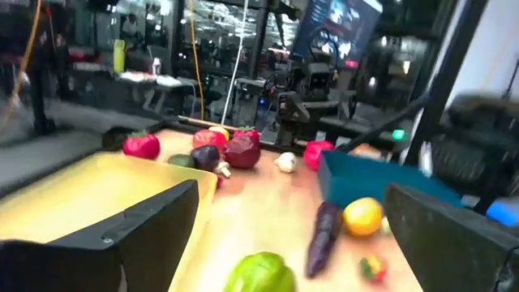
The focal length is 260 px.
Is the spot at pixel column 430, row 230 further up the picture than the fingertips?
no
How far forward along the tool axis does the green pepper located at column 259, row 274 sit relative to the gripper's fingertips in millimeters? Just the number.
95
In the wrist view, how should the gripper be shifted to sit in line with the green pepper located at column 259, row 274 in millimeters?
12 to the left, 140 down
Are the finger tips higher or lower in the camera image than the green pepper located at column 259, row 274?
higher
